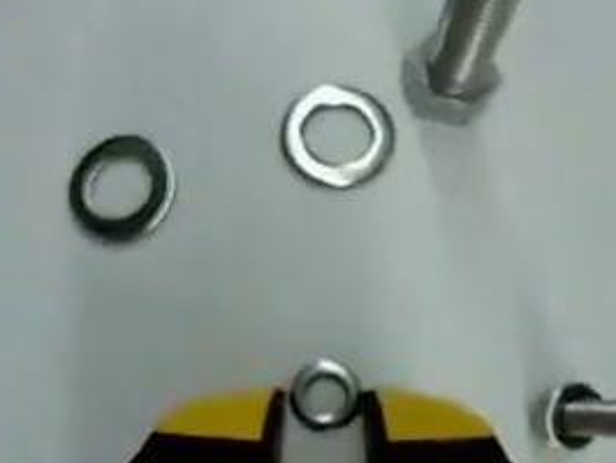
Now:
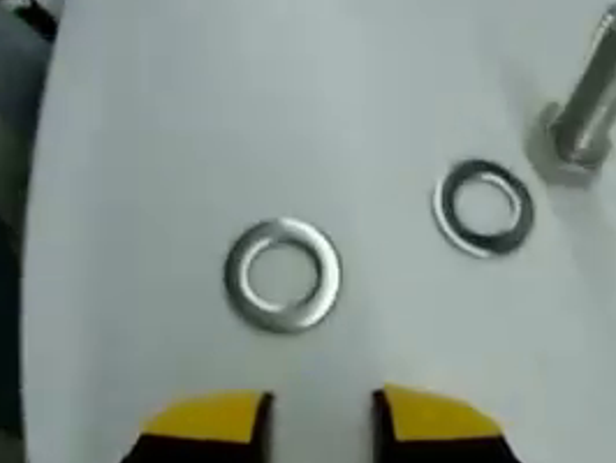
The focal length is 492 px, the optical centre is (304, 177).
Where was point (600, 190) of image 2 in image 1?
[483, 130]
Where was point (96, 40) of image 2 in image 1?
out of view
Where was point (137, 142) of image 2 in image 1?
[25, 61]
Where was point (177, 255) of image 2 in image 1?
[36, 167]
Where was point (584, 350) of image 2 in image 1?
[432, 305]
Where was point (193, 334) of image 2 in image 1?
[37, 241]
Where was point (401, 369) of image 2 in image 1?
[219, 295]
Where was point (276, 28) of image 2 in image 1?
out of view
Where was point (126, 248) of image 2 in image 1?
out of view
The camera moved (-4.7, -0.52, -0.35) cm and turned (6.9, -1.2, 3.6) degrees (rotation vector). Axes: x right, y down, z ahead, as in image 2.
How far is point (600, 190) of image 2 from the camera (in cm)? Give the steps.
Match in image 1: (483, 130)
Lens distortion: too large to triangulate
Depth ~ 16.0 cm
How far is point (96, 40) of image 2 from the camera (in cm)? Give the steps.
Match in image 1: out of view, so can't triangulate
Depth ~ 21.5 cm
